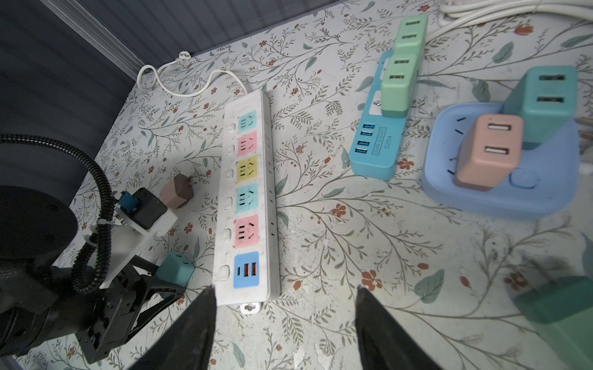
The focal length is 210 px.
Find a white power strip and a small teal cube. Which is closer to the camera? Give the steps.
White power strip: at (246, 271), depth ≈ 23.6 cm
Small teal cube: at (176, 269), depth ≈ 28.9 cm
Comparison: 23.6 < 28.9
Closer to the camera: white power strip
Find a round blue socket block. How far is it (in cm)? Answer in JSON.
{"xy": [513, 199], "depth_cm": 16.4}
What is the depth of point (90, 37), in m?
0.61
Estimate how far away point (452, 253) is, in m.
0.19
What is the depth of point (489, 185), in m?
0.16
